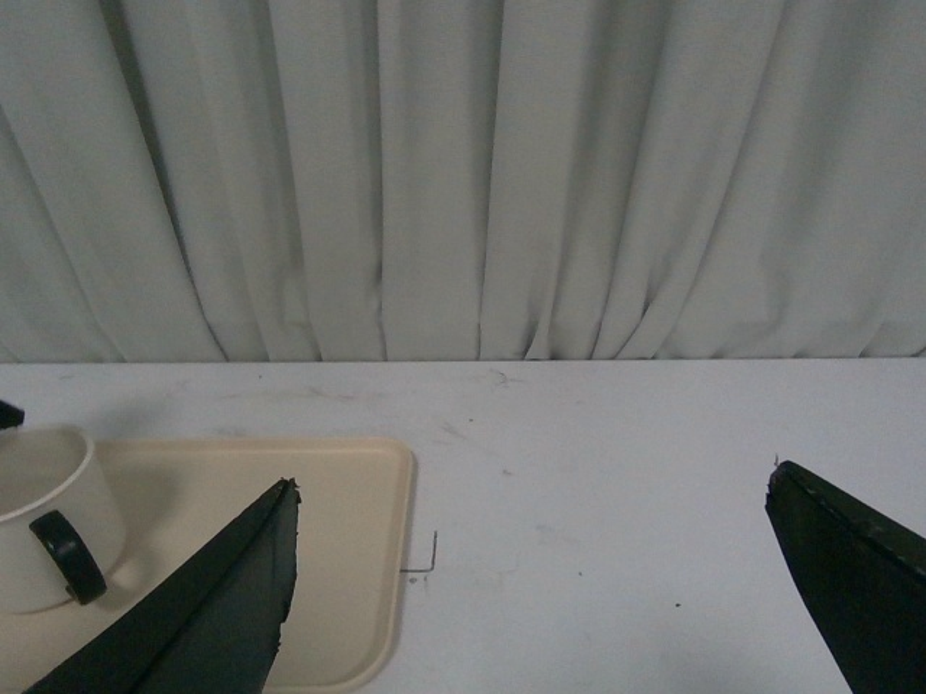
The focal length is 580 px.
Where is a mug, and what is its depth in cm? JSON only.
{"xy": [62, 528], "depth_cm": 33.6}
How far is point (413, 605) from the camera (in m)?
0.374
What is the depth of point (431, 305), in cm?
58.4
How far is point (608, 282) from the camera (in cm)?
56.9
